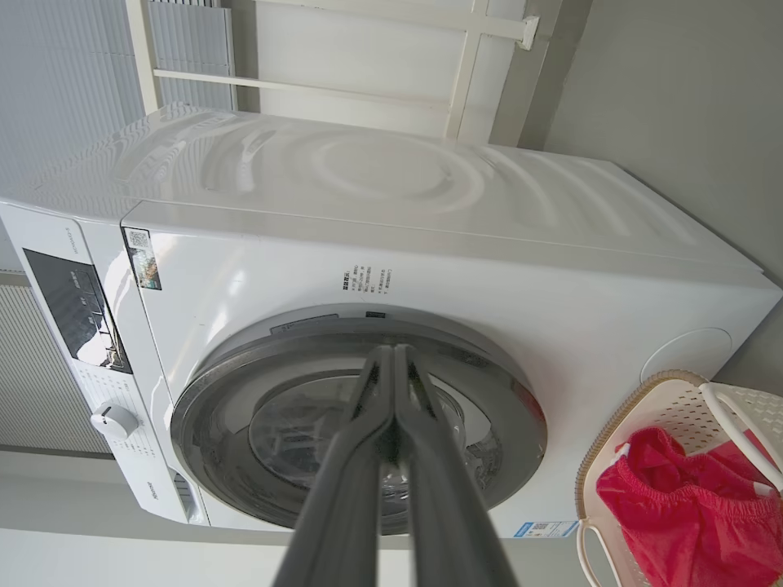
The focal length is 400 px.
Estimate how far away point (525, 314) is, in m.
0.440
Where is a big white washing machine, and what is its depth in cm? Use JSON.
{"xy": [249, 245], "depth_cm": 38.9}
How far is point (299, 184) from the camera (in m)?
0.490
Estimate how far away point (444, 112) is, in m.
1.264
